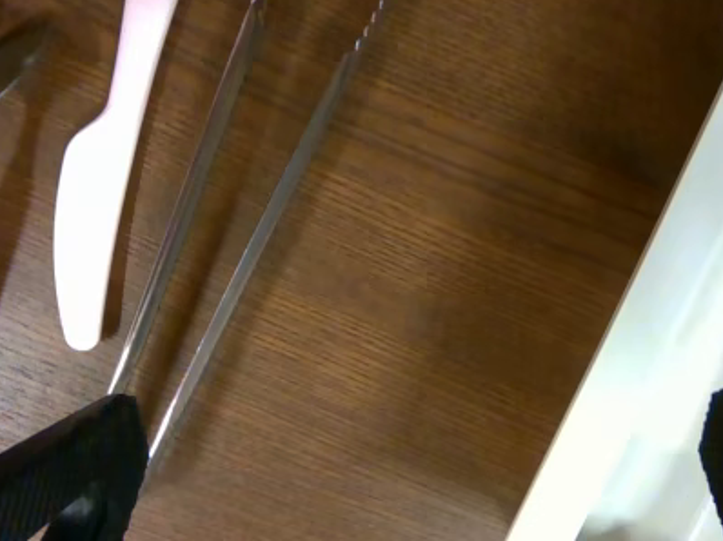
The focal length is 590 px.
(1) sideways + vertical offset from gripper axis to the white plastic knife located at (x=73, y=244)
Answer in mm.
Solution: left 119 millimeters / down 23 millimeters
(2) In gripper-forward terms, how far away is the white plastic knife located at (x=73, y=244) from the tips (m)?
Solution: around 0.102 meters
